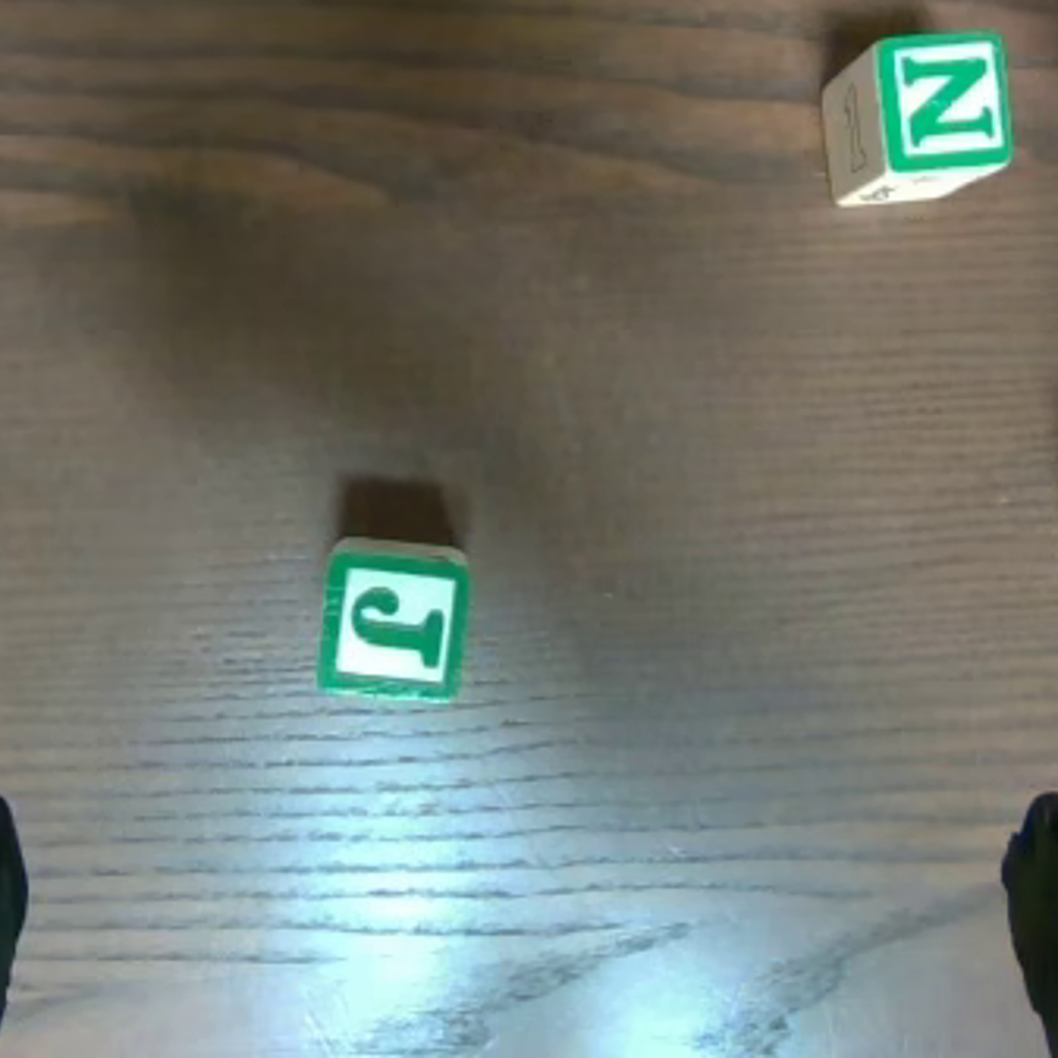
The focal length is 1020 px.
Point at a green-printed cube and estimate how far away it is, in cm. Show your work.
Position in the image: (397, 585)
Edges: (389, 694), (402, 544)
Apparent size = sqrt((402 - 389)**2 + (694 - 544)**2) = 151 px
Actual size ~ 3.1 cm
Depth = focal length * actual size / apparent size = 1020 * 3.1 / 151 = 20.9 cm
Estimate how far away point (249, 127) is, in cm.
23.4
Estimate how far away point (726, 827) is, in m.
0.25
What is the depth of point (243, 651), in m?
0.24
